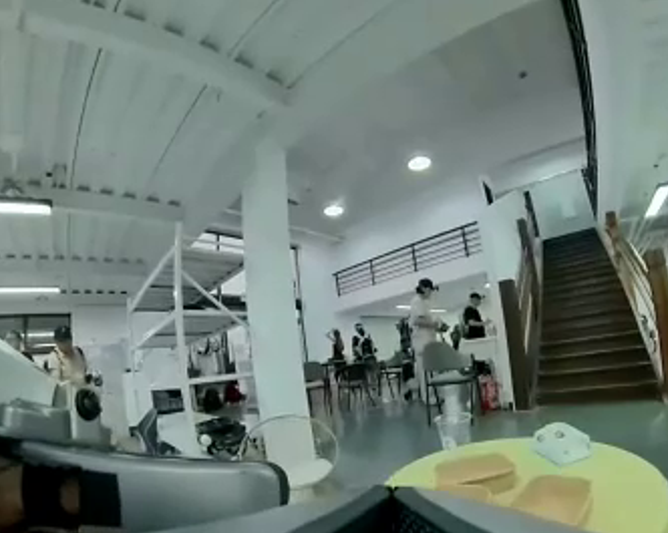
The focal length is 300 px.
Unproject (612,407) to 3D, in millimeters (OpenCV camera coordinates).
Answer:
(2283, 1065, 1667)

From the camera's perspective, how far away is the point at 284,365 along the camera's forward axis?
75.13 inches

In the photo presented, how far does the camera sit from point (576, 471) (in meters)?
0.405

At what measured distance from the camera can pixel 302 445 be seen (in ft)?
5.719

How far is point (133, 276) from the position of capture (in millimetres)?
4639

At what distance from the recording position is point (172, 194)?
10.412 ft

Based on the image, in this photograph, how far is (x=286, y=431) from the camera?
1.746 m

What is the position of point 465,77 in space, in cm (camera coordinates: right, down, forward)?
(225.7, -363.1, 510.1)

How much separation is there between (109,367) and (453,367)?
19.157 feet

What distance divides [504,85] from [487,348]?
17.388ft

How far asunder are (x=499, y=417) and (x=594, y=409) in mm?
856

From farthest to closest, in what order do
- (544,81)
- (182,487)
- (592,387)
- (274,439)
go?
(544,81) → (592,387) → (274,439) → (182,487)

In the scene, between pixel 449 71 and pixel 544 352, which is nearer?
pixel 544 352

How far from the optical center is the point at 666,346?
1501 millimetres

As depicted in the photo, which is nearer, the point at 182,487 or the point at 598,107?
the point at 182,487

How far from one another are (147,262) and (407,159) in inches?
226.85

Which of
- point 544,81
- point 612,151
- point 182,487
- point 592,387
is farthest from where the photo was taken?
point 544,81

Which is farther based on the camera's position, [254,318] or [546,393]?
[546,393]

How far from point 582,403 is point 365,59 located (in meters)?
3.201

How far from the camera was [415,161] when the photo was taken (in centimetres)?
706.2

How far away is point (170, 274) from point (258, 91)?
1449 millimetres

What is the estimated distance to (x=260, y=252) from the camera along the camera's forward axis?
2.103 meters

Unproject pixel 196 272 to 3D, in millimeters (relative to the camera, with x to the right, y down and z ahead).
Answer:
(-1113, 22, 2456)
